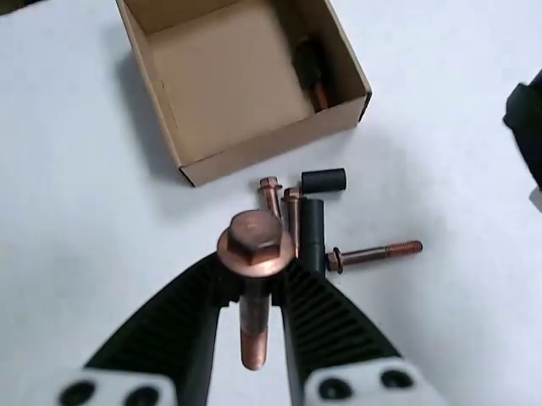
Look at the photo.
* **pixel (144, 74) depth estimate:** 11.1 inches.
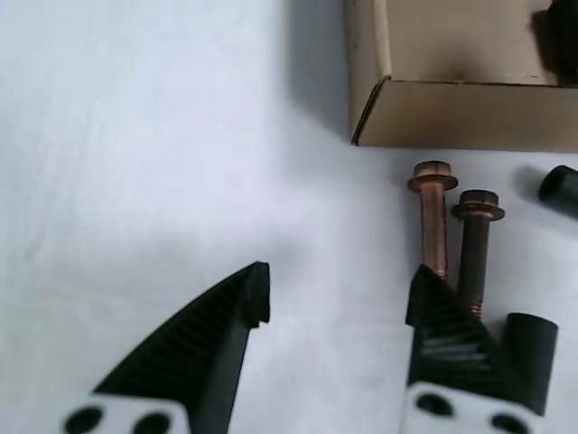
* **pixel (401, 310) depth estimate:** 6.9 inches.
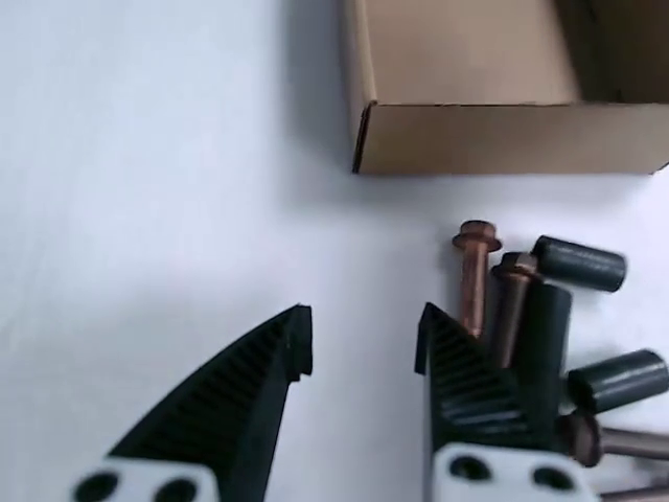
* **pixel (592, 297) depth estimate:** 8.2 inches.
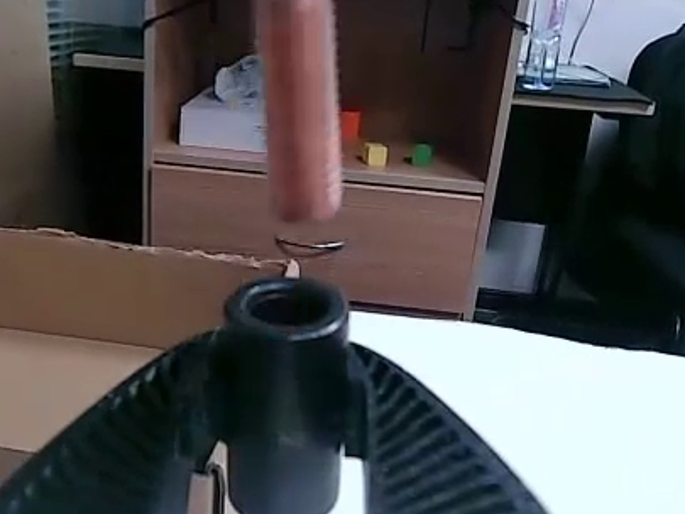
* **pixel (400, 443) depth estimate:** 4.0 inches.
